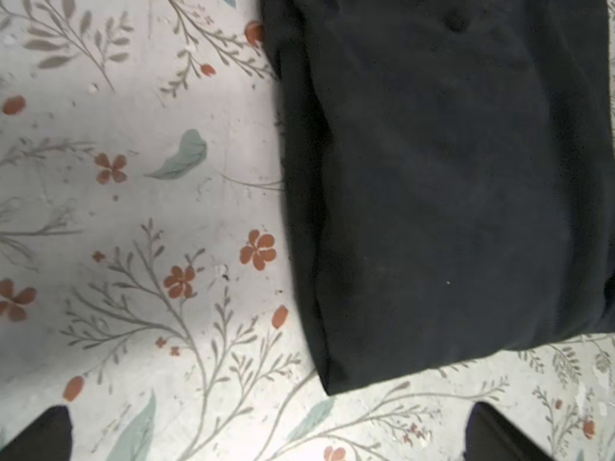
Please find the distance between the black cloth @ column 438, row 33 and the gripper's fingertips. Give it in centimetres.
18.7cm.
